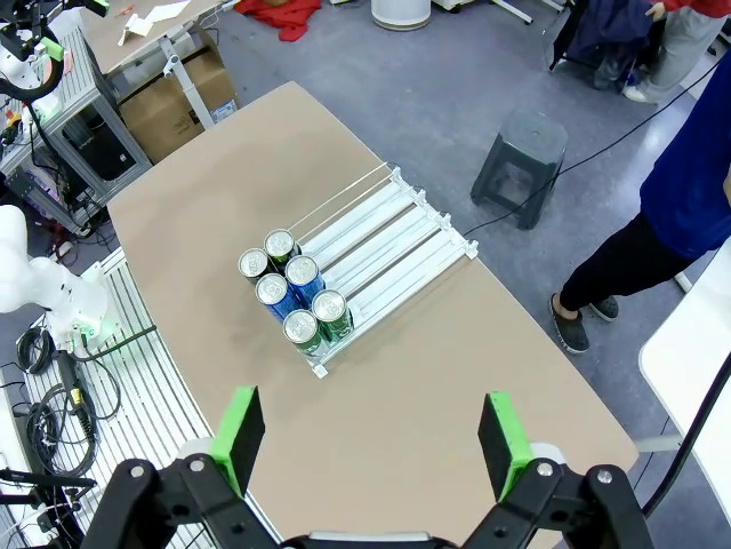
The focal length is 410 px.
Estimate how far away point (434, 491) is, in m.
0.625
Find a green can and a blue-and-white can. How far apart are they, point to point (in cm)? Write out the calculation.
Green can: pixel (331, 309), depth ≈ 60.8 cm
Blue-and-white can: pixel (303, 273), depth ≈ 63.1 cm
Difference in the image plane ≈ 7.0 cm
Depth difference = 63.1 - 60.8 = 2.3 cm
Straight-line distance = √(difference in the image plane² + depth difference²) = √(7.0² + 2.3²) = 7.4 cm
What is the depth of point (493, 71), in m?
2.159
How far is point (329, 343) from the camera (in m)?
0.698
